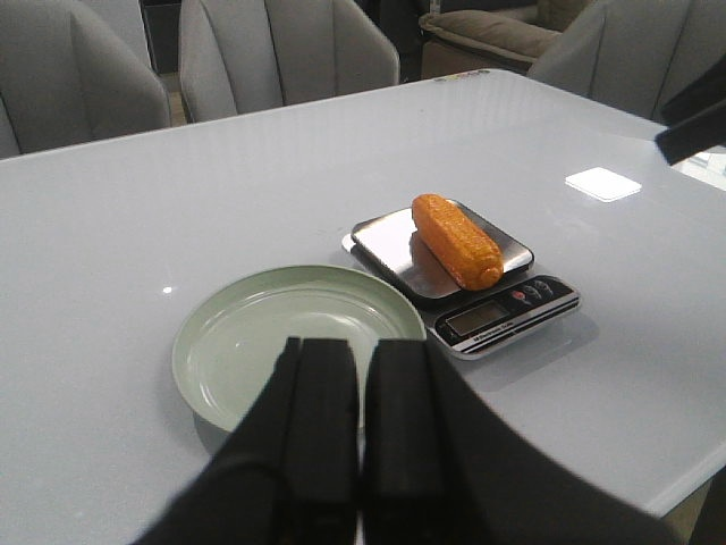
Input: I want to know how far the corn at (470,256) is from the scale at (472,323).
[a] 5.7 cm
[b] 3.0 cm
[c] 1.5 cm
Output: a
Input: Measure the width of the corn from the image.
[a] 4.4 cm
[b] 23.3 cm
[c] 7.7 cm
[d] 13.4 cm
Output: a
